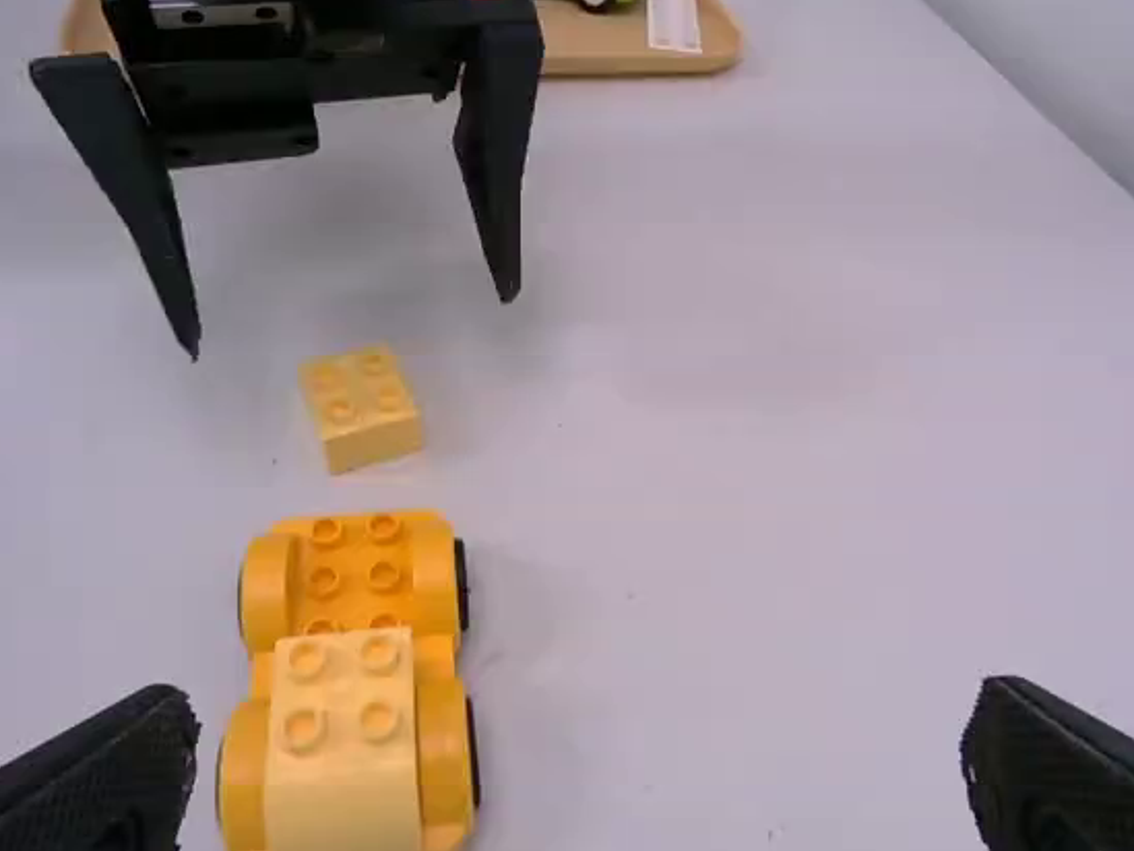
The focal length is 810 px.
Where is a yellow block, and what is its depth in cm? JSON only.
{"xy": [356, 391], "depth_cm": 26.9}
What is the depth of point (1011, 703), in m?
0.09
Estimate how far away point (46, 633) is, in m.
0.23
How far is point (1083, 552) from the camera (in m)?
0.28
